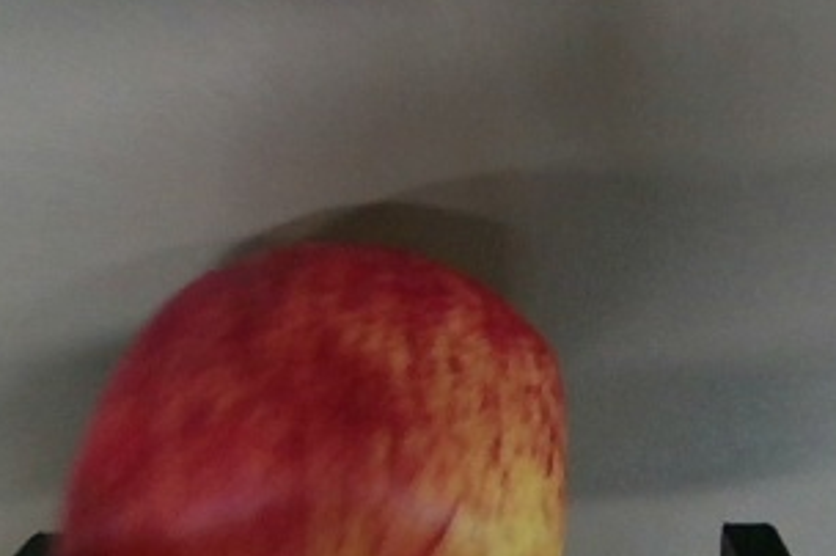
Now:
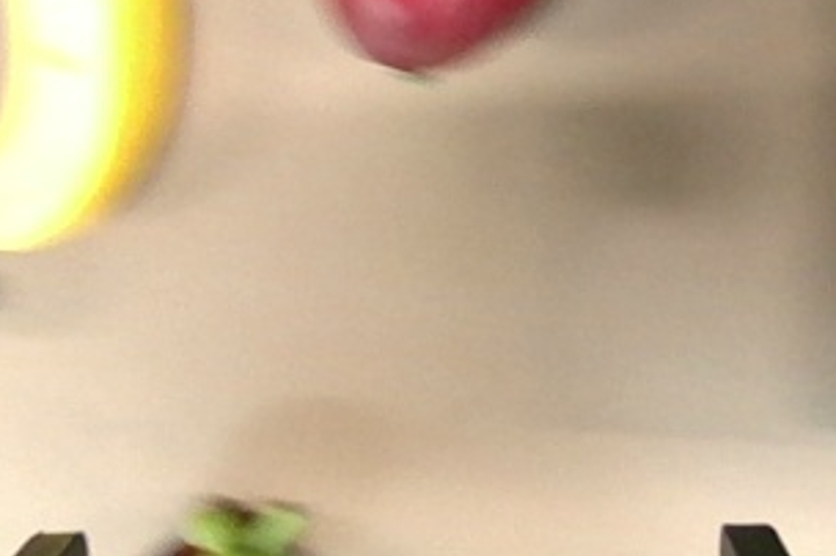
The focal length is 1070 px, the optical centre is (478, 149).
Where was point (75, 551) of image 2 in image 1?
on the gripper
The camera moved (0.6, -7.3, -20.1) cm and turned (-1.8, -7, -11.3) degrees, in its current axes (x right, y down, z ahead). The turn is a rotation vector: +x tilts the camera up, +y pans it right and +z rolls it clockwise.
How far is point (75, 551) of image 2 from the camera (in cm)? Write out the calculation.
In image 1: it moves with the camera, so can't triangulate
Depth ≈ 14.5 cm
